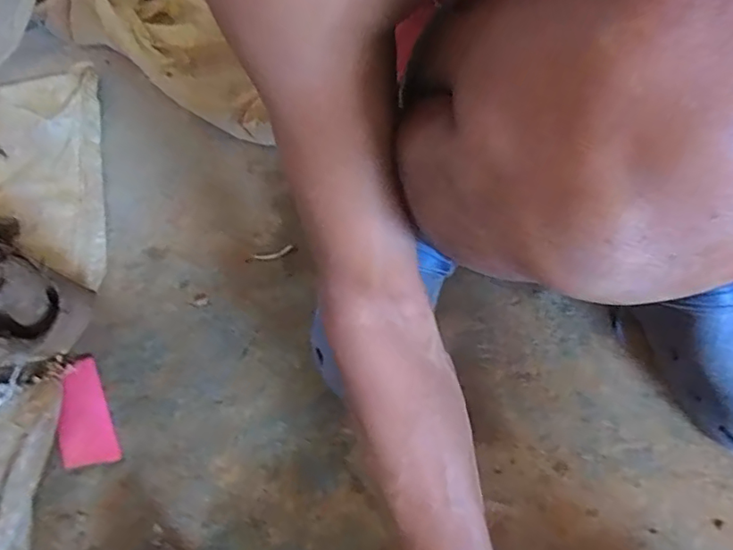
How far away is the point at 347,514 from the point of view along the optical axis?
0.453 metres

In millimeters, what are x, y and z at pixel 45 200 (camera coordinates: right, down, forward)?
(-394, -91, 629)

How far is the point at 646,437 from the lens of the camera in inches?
19.69

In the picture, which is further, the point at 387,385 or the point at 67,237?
the point at 67,237

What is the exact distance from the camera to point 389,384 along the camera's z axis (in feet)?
1.147

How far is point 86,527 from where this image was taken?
0.433 meters

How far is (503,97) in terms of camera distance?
0.573 ft

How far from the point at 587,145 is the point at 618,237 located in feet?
0.091

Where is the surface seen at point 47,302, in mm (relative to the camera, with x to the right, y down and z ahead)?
(-313, 27, 504)

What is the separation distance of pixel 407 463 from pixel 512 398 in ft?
0.660

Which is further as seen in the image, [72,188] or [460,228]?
[72,188]

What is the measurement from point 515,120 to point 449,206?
0.179ft

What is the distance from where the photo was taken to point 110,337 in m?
0.537

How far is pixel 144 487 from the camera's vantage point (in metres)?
0.458

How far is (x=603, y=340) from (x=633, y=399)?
64 mm

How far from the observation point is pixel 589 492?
0.472 meters

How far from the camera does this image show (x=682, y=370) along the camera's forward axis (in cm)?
51.1

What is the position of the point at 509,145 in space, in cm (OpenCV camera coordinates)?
(4.4, -4.1, 16.9)

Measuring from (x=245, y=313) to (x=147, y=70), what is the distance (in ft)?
1.298

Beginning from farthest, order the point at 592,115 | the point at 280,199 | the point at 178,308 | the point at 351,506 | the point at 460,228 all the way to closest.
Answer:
the point at 280,199 → the point at 178,308 → the point at 351,506 → the point at 460,228 → the point at 592,115

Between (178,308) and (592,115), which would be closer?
(592,115)

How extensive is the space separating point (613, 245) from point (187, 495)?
42.8 cm

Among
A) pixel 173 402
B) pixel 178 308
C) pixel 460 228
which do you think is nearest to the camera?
pixel 460 228
